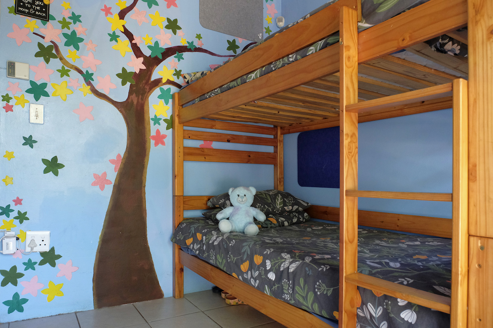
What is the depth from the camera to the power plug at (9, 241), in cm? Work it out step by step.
Edge pixels: (8, 230), (8, 254)
Real span parallel to the image plane ≈ 14.0 cm
Span in the image = 254 - 230 = 24 px
Focal length ≈ 330 px
Depth = focal length * real span / span in the image = 330 * 14.0 / 24 = 192.5 cm
